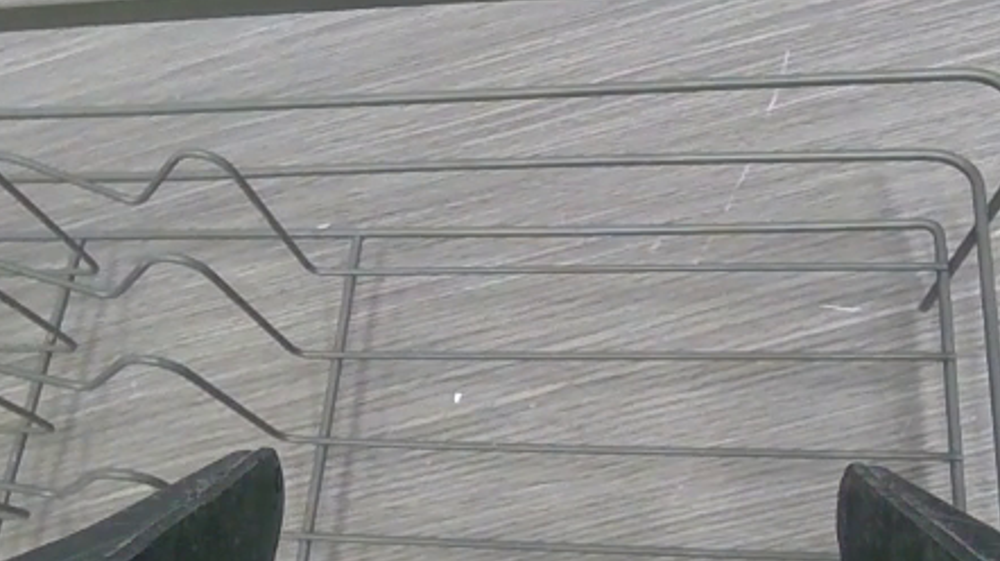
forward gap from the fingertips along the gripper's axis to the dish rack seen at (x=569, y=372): 129 mm
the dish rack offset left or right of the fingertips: right 2 mm
